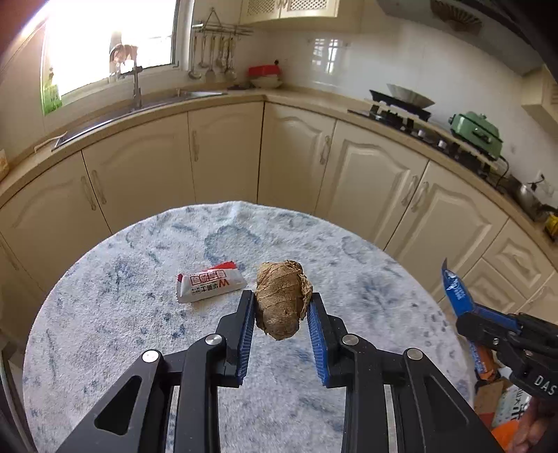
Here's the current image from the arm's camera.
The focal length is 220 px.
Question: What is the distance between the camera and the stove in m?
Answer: ~0.675 meters.

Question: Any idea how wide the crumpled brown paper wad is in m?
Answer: ~0.027 meters.

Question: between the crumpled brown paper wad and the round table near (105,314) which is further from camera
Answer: The round table.

